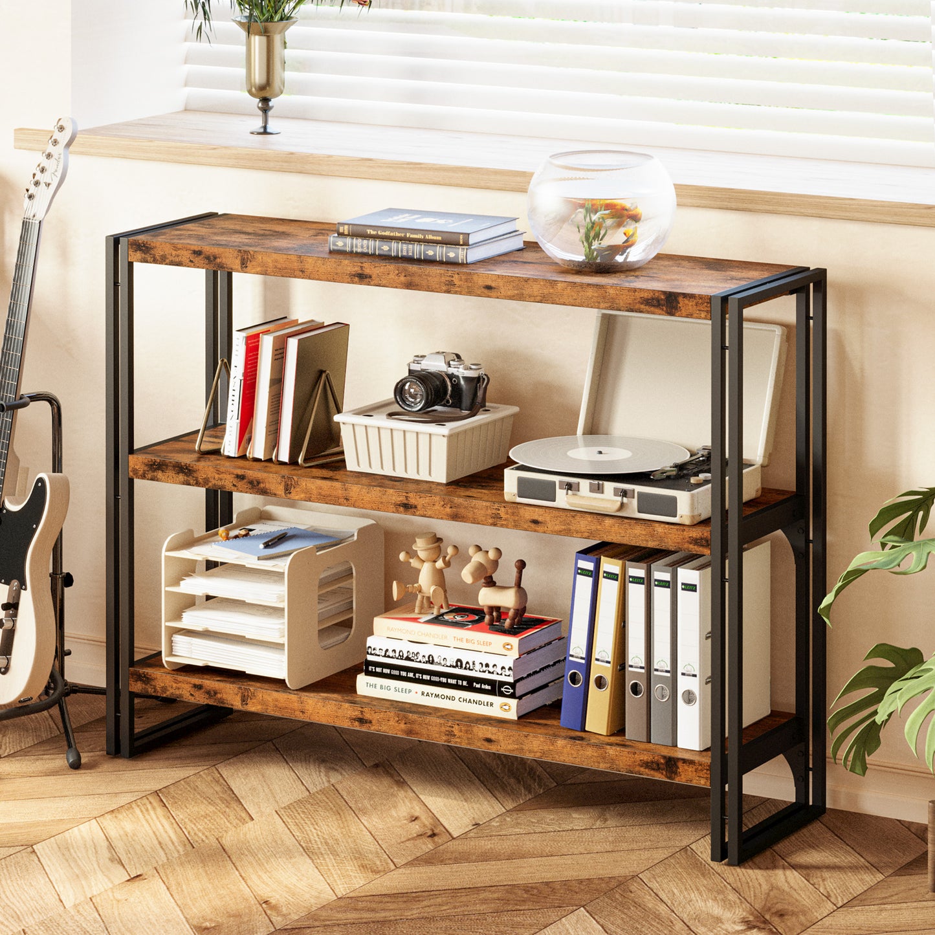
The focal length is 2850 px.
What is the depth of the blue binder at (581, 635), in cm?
485.6
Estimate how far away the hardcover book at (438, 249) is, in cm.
472.7
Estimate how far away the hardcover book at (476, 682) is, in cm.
502.9
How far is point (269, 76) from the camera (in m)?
5.777
